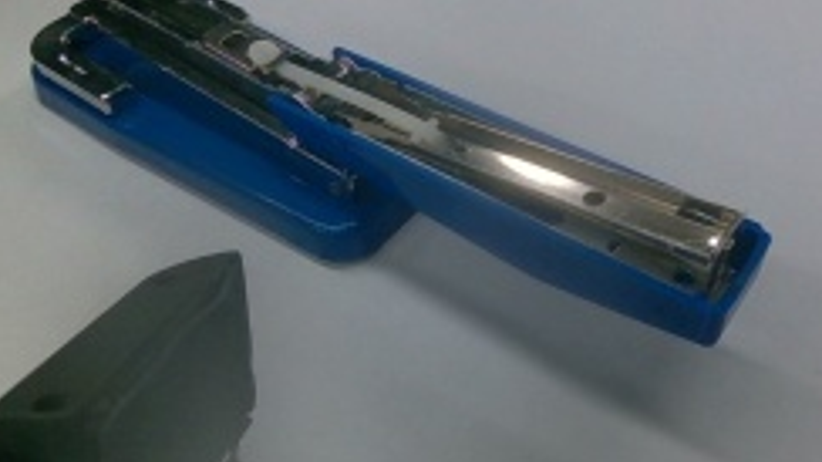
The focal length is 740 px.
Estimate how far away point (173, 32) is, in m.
0.19
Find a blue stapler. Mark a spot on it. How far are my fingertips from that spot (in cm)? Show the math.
Where the fingertips would meet: at (545, 281), depth ≈ 11.2 cm
Blue stapler: at (328, 146), depth ≈ 17.0 cm
Ahead = object depth - fingertip depth = 17.0 - 11.2 = 5.8 cm
Right of the fingertips ≈ -4.6 cm
Down from the fingertips ≈ -2.8 cm
Straight-line distance = √(ahead² + right² + down²) = √(5.8² + (-4.6)² + (-2.8)²) = 7.9 cm
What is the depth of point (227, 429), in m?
0.09
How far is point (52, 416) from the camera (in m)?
0.06
